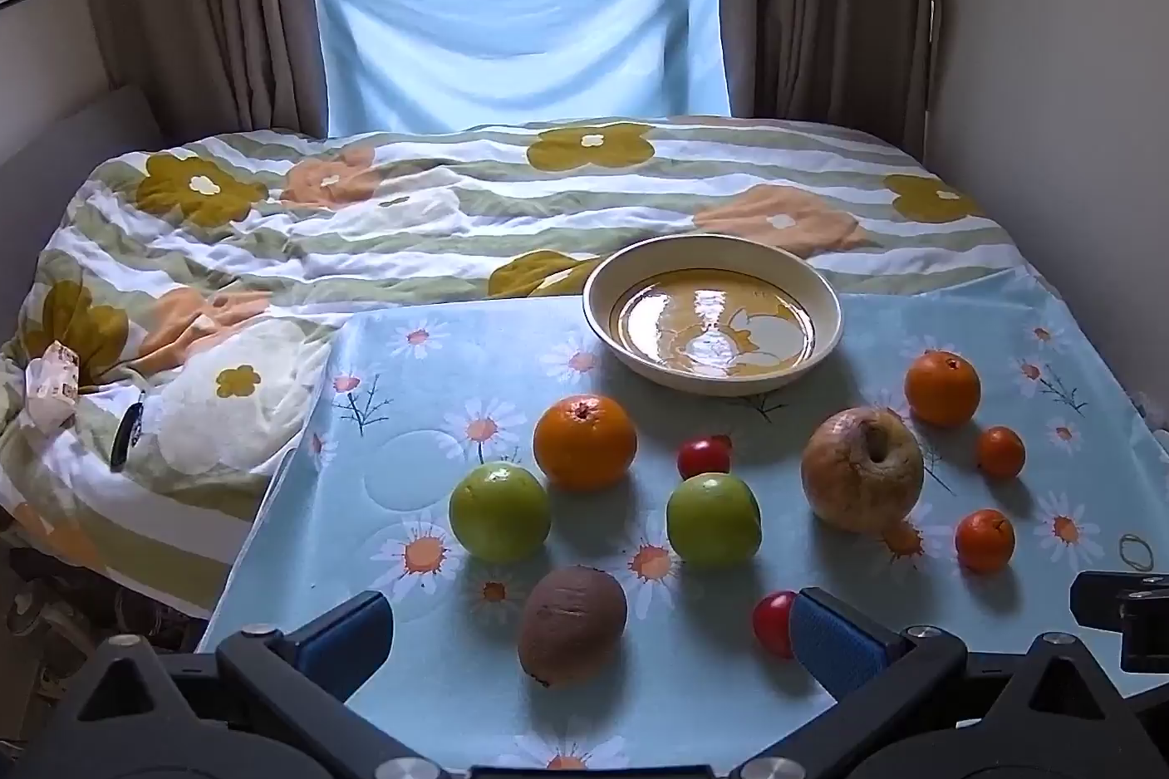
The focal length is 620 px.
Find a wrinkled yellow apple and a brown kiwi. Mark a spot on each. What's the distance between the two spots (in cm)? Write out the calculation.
Wrinkled yellow apple: pixel (862, 470), depth ≈ 31.0 cm
Brown kiwi: pixel (572, 625), depth ≈ 28.7 cm
Offset across the image ≈ 17.1 cm
Depth offset = 31.0 − 28.7 = 2.3 cm
Distance = √(offset across the image² + depth offset²) = √(17.1² + 2.3²) = 17.3 cm
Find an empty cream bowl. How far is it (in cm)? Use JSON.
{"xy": [601, 287], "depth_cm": 48.7}
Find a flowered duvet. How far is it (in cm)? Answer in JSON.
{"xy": [268, 229], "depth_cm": 106.4}
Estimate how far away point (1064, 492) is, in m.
0.352
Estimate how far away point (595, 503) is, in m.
0.378
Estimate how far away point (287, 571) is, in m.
0.342
